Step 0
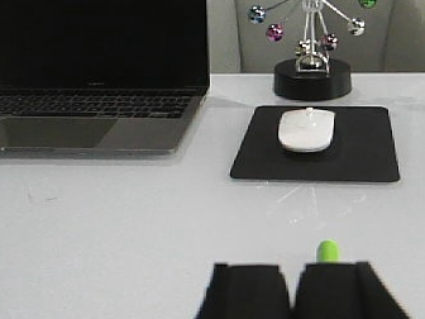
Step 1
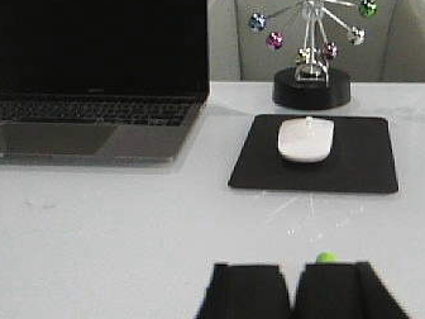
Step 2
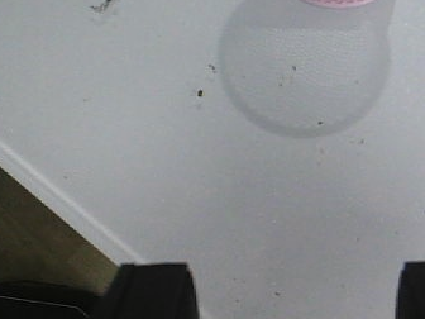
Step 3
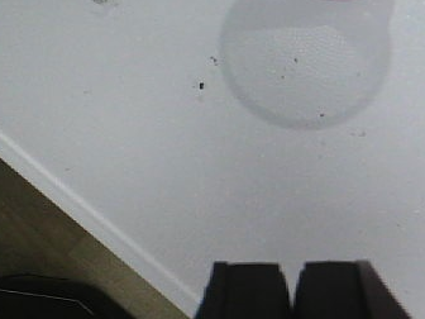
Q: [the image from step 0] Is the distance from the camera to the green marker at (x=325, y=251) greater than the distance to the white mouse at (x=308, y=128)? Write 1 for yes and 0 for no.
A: 0
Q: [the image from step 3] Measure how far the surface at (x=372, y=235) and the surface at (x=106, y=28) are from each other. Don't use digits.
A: One hundred seventy-eight millimetres.
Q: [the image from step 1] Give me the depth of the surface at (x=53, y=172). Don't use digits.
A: Six hundred fifty-three millimetres.
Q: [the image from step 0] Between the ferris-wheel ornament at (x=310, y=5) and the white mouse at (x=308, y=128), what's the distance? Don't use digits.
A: Two hundred thirteen millimetres.
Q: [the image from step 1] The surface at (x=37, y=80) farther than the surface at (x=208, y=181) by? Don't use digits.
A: Two hundred fifty-eight millimetres.
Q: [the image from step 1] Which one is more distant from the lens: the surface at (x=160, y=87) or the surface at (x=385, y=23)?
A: The surface at (x=385, y=23).
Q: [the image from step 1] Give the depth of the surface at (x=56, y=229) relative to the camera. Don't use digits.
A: Five hundred forty-five millimetres.
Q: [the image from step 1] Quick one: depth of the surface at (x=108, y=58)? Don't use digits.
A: Eight hundred forty-nine millimetres.
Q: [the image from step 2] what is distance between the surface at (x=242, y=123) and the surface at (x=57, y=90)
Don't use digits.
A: Ninety-eight millimetres.
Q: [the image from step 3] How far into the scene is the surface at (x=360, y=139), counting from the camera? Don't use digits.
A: Three hundred fourteen millimetres.
